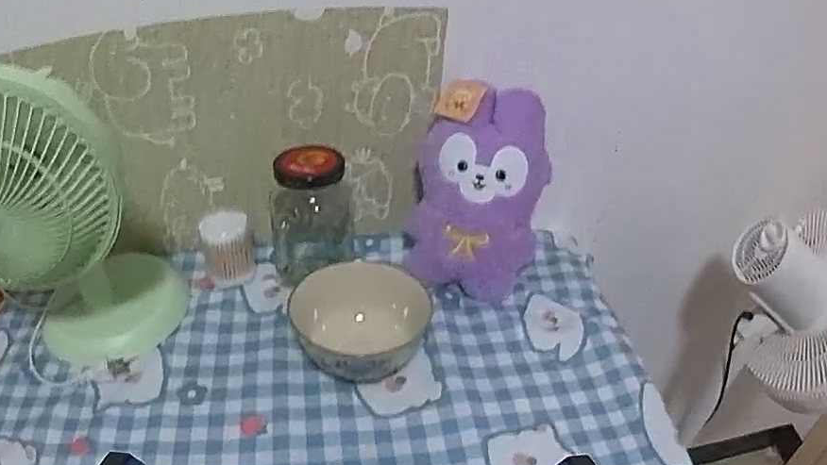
Prompt: If the green fan were pushed directly away from the centre of the photo, which way would it move in the image, right or left? Answer in JSON.
Response: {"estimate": "left"}

Prompt: In image pixel coordinates, with x growing rightward, does the purple plush have a smaller x value than the green fan? Answer in JSON.
Response: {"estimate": "no"}

